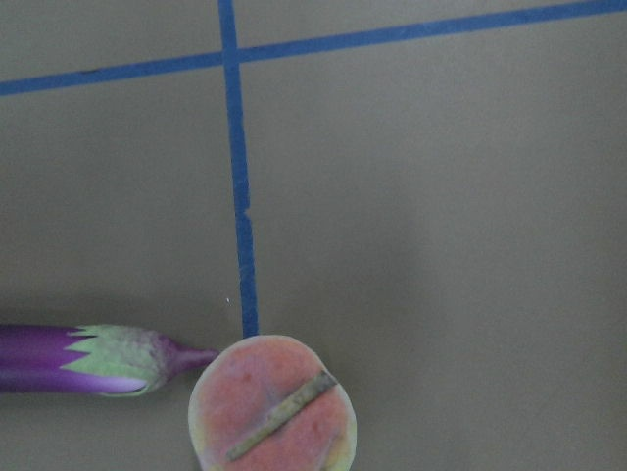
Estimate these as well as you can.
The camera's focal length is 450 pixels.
**How far from the camera would you say the spot at pixel 393,411 is in millimeters? Digits only.**
257

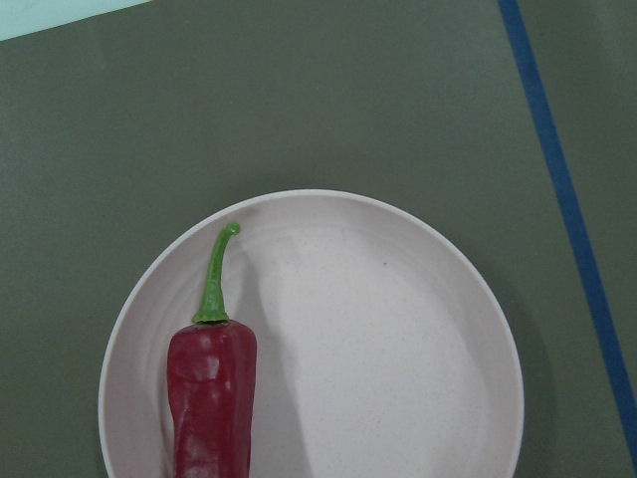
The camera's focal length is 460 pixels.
**How far from the camera would you say the spot at pixel 459,155 is in millimeters? Digits only.**
251

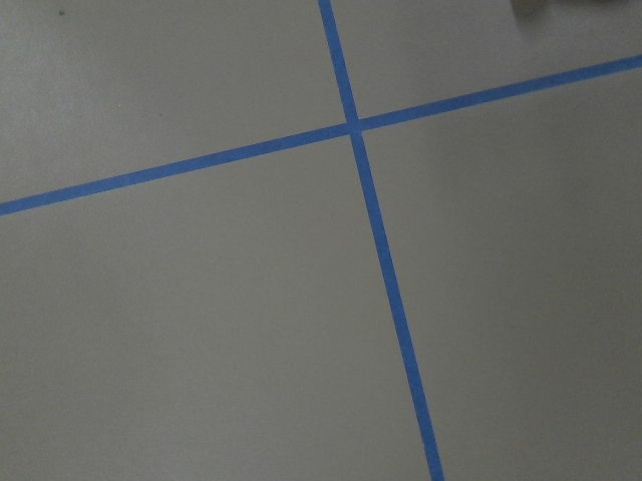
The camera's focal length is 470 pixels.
**How far from the camera would you say the spot at pixel 278,445 is in millimeters? Digits only.**
364

